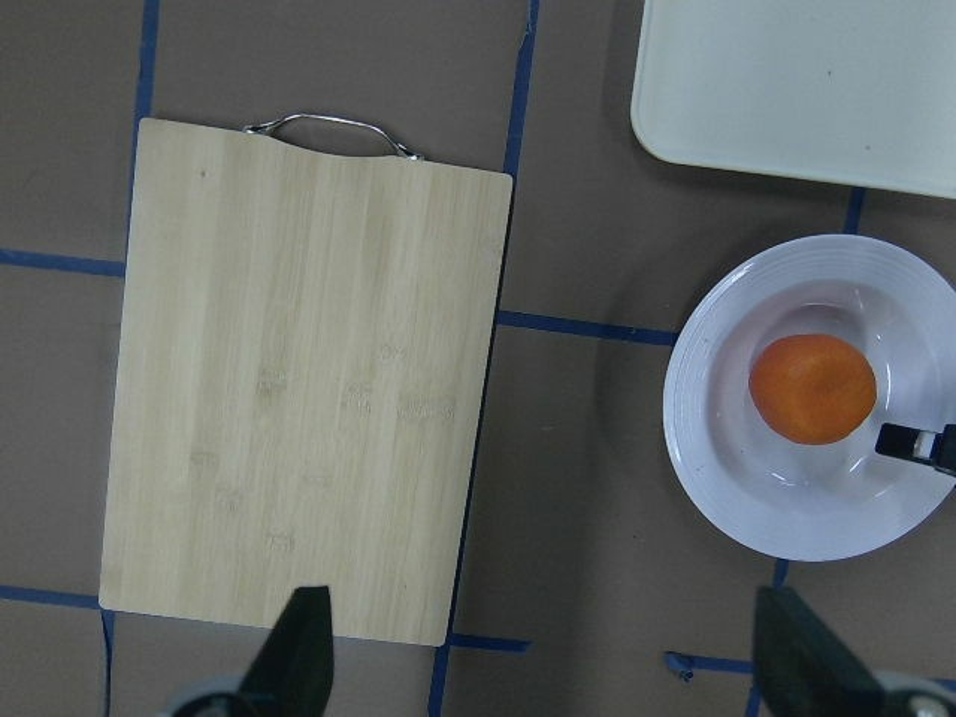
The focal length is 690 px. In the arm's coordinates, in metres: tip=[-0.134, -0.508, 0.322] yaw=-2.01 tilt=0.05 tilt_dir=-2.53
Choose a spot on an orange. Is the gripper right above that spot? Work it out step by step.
Orange: at (811, 381)
Where the gripper would land: (480, 384)
Gap right in the image: about 0.203 m
Gap up in the image: about 0.007 m
Image right, in the arm's axes = (cos(yaw), sin(yaw)) = (cos(-2.01), sin(-2.01)) = (-0.425, -0.905)
Image up, in the arm's axes = (-sin(yaw), cos(yaw)) = (0.905, -0.425)
Move = gap right * image right + gap up * image up = 0.203 * (-0.425, -0.905) + 0.007 * (0.905, -0.425) = (-0.080, -0.187) m
Goal = tip + move = (-0.134, -0.508) + (-0.080, -0.187) = (-0.214, -0.695) m
Distance to move = sqrt((-0.080)^2 + (-0.187)^2) = 0.203 m
Lined up (within 0.02 m)? 0.203 >= 0.02, so no
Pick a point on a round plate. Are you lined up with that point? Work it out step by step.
Round plate: at (792, 501)
Where the gripper would land: (480, 384)
Gap right in the image: about 0.222 m
Gap up in the image: about -0.088 m
Image right, in the arm's axes = (cos(yaw), sin(yaw)) = (cos(-2.01), sin(-2.01)) = (-0.425, -0.905)
Image up, in the arm's axes = (-sin(yaw), cos(yaw)) = (0.905, -0.425)
Move = gap right * image right + gap up * image up = 0.222 * (-0.425, -0.905) + (-0.088) * (0.905, -0.425) = (-0.174, -0.164) m
Goal = tip + move = (-0.134, -0.508) + (-0.174, -0.164) = (-0.308, -0.672) m
Distance to move = sqrt((-0.174)^2 + (-0.164)^2) = 0.239 m
Lined up (within 0.02 m)? 0.239 >= 0.02, so no
